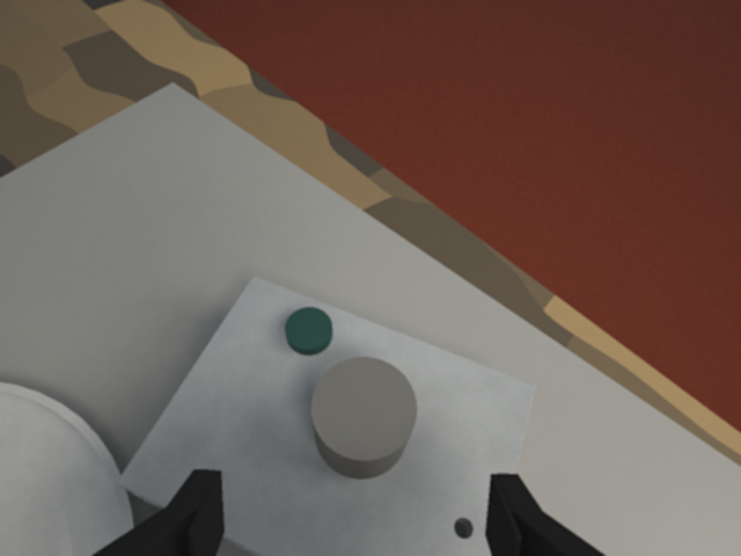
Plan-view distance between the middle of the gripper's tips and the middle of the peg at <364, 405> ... 4.1 cm
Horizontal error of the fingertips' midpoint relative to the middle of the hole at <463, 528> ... 4.6 cm
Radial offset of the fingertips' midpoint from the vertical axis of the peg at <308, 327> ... 9.1 cm
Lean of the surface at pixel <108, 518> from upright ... 63 degrees
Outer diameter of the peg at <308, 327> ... 2.3 cm
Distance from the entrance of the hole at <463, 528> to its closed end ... 1.3 cm
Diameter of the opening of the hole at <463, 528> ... 0.8 cm
